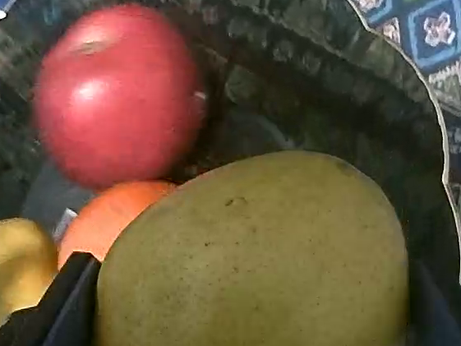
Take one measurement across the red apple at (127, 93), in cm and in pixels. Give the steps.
Physical size: about 6.8 cm
Opposite edges: (35, 110), (201, 80)
Apparent size = sqrt((201 - 35)^2 + (110 - 80)^2) = 169 px
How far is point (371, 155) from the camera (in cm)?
20.5
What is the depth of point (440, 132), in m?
0.151
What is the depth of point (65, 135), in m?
0.182
